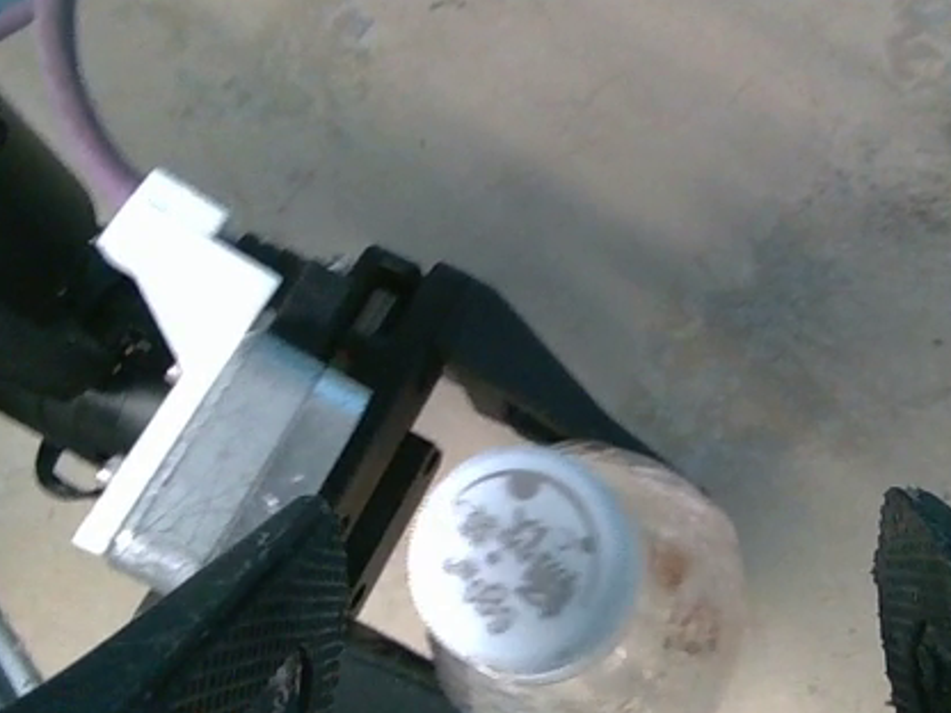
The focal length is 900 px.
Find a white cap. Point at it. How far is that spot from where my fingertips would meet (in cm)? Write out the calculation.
Where the fingertips would meet: at (610, 539), depth ~ 9.6 cm
White cap: at (522, 547), depth ~ 12.1 cm
Ahead = object depth - fingertip depth = 12.1 - 9.6 = 2.5 cm
Right of the fingertips ~ -1.2 cm
Down from the fingertips ~ 1.0 cm
Distance = sqrt(ahead**2 + right**2 + down**2) = sqrt(2.5**2 + (-1.2)**2 + 1.0**2) = 2.9 cm
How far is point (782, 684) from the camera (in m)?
0.338
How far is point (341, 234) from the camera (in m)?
0.465
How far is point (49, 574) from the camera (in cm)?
41.1
